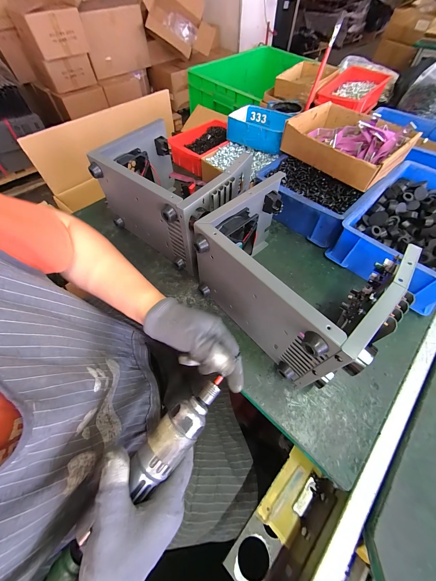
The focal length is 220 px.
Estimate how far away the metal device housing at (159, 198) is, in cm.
44.0
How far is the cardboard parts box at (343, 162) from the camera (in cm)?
47.6
